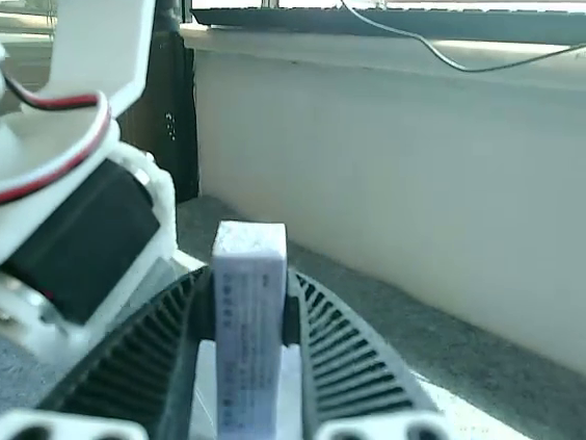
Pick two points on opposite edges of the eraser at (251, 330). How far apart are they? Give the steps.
Actual span ≈ 1.7 cm
Edges: (215, 330), (282, 330)
Span in the image = 282 − 215 = 67 px
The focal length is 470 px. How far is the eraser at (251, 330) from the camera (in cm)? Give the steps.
Distance from the camera = focal length × actual span ÷ span in the image = 470 × 1.7 ÷ 67 = 11.9 cm
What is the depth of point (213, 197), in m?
0.798
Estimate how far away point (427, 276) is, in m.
0.509
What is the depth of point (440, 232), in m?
0.485
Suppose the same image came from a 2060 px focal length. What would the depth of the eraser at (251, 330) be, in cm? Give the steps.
Distance from the camera = focal length × actual span ÷ span in the image = 2060 × 1.7 ÷ 67 = 52.3 cm
